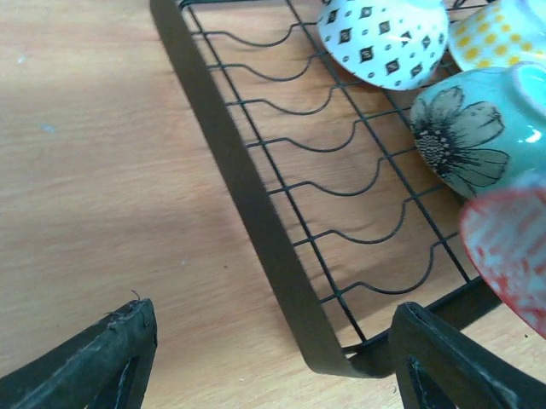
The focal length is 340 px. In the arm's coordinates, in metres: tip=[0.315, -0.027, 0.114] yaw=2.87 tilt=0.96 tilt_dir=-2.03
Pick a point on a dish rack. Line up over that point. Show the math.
Dish rack: pixel (327, 283)
Spot straight below the gripper: (223, 347)
Gap right in the image ≈ 0.065 m
Gap up in the image ≈ 0.041 m
Image right, in the arm's axes = (cos(yaw), sin(yaw)) = (cos(2.87), sin(2.87)) = (-0.963, 0.268)
Image up, in the arm's axes = (-sin(yaw), cos(yaw)) = (-0.268, -0.963)
Move = gap right × image right + gap up × image up = 0.065 × (-0.963, 0.268) + 0.041 × (-0.268, -0.963) = (-0.074, -0.022) m
New position = tip + move = (0.315, -0.027) + (-0.074, -0.022) = (0.241, -0.049) m
Distance to move = √((-0.074)² + (-0.022)²) = 0.077 m
Already lined up (within 0.02 m)? 0.077 ≥ 0.02, so no
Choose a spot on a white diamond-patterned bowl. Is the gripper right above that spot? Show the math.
White diamond-patterned bowl: pixel (389, 43)
Spot straight below the gripper: (223, 347)
Gap right in the image ≈ 0.100 m
Gap up in the image ≈ 0.210 m
Image right, in the arm's axes = (cos(yaw), sin(yaw)) = (cos(2.87), sin(2.87)) = (-0.963, 0.268)
Image up, in the arm's axes = (-sin(yaw), cos(yaw)) = (-0.268, -0.963)
Move = gap right × image right + gap up × image up = 0.100 × (-0.963, 0.268) + 0.210 × (-0.268, -0.963) = (-0.153, -0.175) m
New position = tip + move = (0.315, -0.027) + (-0.153, -0.175) = (0.162, -0.202) m
Distance to move = √((-0.153)² + (-0.175)²) = 0.232 m
Lined up (within 0.02 m)? 0.232 ≥ 0.02, so no
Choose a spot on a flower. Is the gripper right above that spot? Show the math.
Flower: pixel (448, 131)
Spot straight below the gripper: (223, 347)
Gap right in the image ≈ 0.143 m
Gap up in the image ≈ 0.143 m
Image right, in the arm's axes = (cos(yaw), sin(yaw)) = (cos(2.87), sin(2.87)) = (-0.963, 0.268)
Image up, in the arm's axes = (-sin(yaw), cos(yaw)) = (-0.268, -0.963)
Move = gap right × image right + gap up × image up = 0.143 × (-0.963, 0.268) + 0.143 × (-0.268, -0.963) = (-0.176, -0.099) m
New position = tip + move = (0.315, -0.027) + (-0.176, -0.099) = (0.139, -0.126) m
Distance to move = √((-0.176)² + (-0.099)²) = 0.202 m
Lined up (within 0.02 m)? 0.202 ≥ 0.02, so no
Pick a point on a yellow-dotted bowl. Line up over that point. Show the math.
Yellow-dotted bowl: pixel (503, 34)
Spot straight below the gripper: (223, 347)
Gap right in the image ≈ 0.218 m
Gap up in the image ≈ 0.256 m
Image right, in the arm's axes = (cos(yaw), sin(yaw)) = (cos(2.87), sin(2.87)) = (-0.963, 0.268)
Image up, in the arm's axes = (-sin(yaw), cos(yaw)) = (-0.268, -0.963)
Move = gap right × image right + gap up × image up = 0.218 × (-0.963, 0.268) + 0.256 × (-0.268, -0.963) = (-0.279, -0.188) m
New position = tip + move = (0.315, -0.027) + (-0.279, -0.188) = (0.036, -0.215) m
Distance to move = √((-0.279)² + (-0.188)²) = 0.336 m
Already lined up (within 0.02 m)? 0.336 ≥ 0.02, so no
